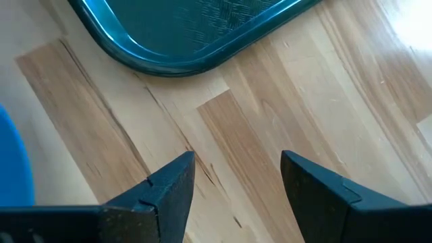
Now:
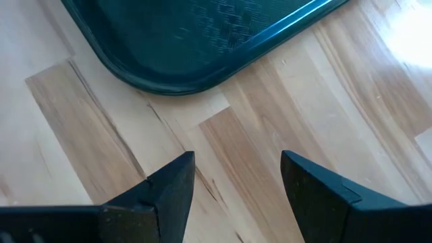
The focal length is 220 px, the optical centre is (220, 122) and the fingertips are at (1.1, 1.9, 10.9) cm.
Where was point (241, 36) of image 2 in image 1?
[242, 16]
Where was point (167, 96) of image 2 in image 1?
[165, 77]
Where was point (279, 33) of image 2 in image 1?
[281, 13]
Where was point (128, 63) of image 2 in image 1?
[124, 43]
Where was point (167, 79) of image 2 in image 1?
[164, 60]
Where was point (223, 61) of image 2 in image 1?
[223, 42]
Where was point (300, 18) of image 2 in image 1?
out of view
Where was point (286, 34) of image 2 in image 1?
[288, 14]
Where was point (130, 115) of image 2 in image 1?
[126, 97]
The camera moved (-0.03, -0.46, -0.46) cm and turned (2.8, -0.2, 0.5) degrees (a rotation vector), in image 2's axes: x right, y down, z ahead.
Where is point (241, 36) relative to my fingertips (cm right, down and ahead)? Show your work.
Same point in image 1: (242, 16)
Lens distortion: small
Without the rotation = (242, 16) rotated by (-2.8, 0.2, -0.5) degrees = (241, 29)
Shift in y = 29 - 36 = -7 px, too small to triangulate
Estimated depth: about 19.3 cm
Right of the camera = (x - centre x) * depth / focal length = (241 - 220) * 19.3 / 220 = 1.8 cm
Down from the camera = (y - centre y) * depth / focal length = (36 - 122) * 19.3 / 220 = -7.5 cm
Offset = (right, down, depth) - fingertips = (1.8, -7.5, 19.3) - (1.1, 1.9, 10.9) = (0.7, -9.4, 8.4) cm
Is that point where the fingertips would close? no
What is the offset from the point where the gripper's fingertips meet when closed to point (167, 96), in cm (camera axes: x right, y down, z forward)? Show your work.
Same point in image 1: (165, 77)
Lens distortion: small
Without the rotation = (165, 77) rotated by (-2.8, 0.2, -0.5) degrees = (166, 89)
Shift in y = 89 - 96 = -7 px, too small to triangulate
Estimated depth: about 17.2 cm
Right of the camera = (x - centre x) * depth / focal length = (167 - 220) * 17.2 / 220 = -4.1 cm
Down from the camera = (y - centre y) * depth / focal length = (96 - 122) * 17.2 / 220 = -2.0 cm
Offset = (right, down, depth) - fingertips = (-4.1, -2.0, 17.2) - (1.1, 1.9, 10.9) = (-5.2, -3.9, 6.3) cm
Is that point where the fingertips would close? no
